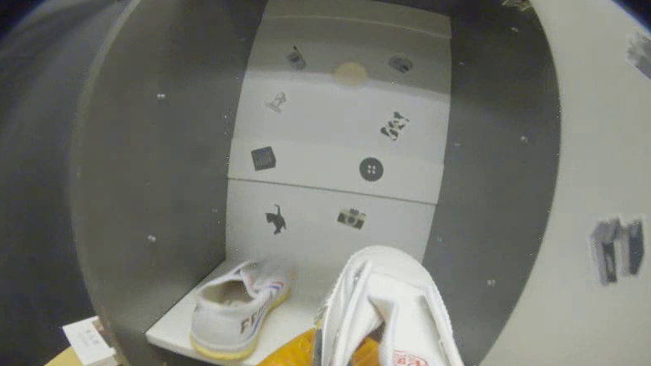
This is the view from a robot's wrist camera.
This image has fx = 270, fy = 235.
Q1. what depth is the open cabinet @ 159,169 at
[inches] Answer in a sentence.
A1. The depth is 9.7in.

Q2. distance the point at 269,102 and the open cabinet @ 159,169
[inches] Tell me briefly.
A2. Around 8.9in, point to point.

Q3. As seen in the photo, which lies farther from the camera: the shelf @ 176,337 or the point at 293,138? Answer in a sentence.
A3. The point at 293,138 is the more distant one.

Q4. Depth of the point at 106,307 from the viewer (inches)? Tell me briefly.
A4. Around 6.1in.

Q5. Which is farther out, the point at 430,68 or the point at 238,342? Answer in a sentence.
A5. The point at 430,68 is the farther one.

